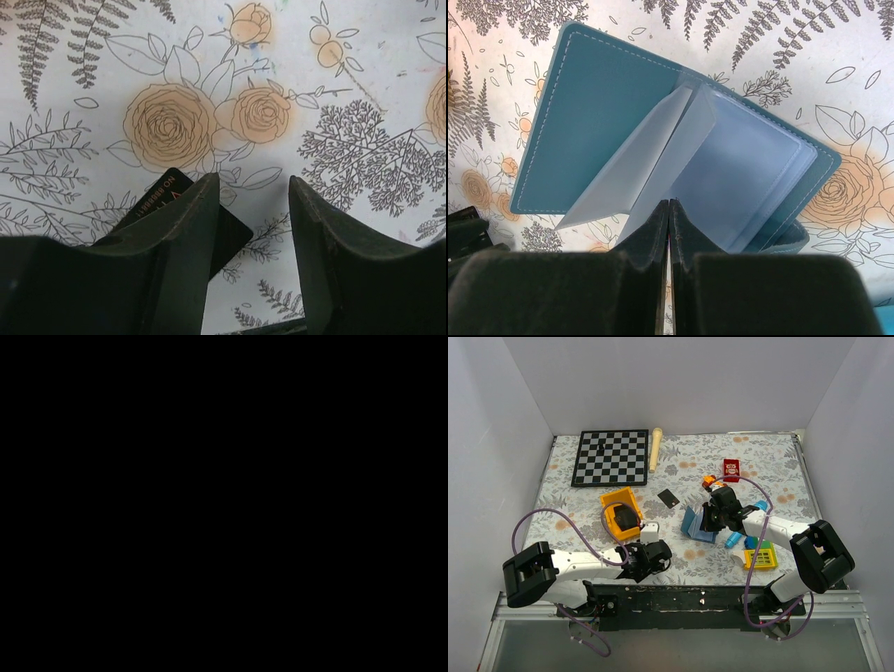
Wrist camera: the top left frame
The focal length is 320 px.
Operator: Looking at this frame, how far are the fingertips from the card at pixel [167, 186] in cm? Leave out the unit.
Robot: 3.9
